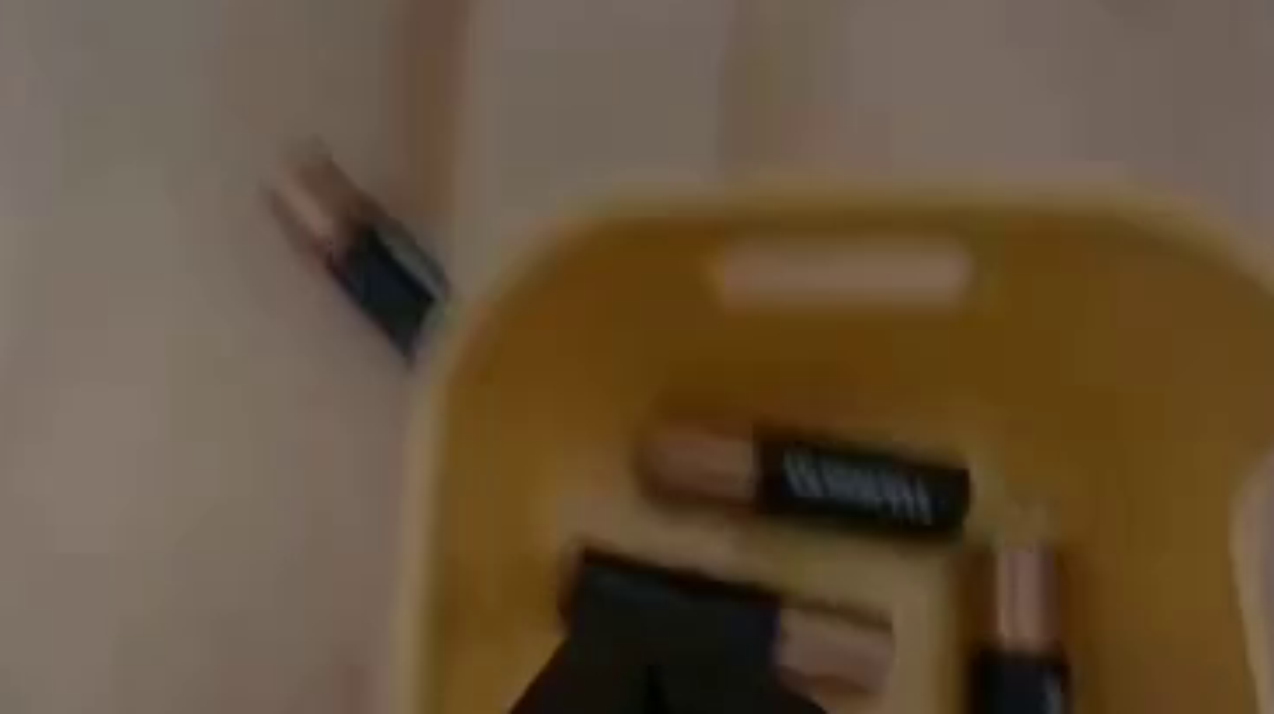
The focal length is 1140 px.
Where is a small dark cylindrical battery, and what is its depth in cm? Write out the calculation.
Position in the image: (1016, 670)
Edge pixels: (971, 708), (1069, 708)
Size in the image = 1069 - 971 = 98 px
Actual size ~ 1.3 cm
Depth = focal length * actual size / size in the image = 1140 * 1.3 / 98 = 15.1 cm
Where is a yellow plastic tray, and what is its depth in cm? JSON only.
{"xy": [1048, 337], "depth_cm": 15.4}
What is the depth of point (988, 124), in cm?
19.9
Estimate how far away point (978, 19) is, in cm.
20.3
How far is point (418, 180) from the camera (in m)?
0.200
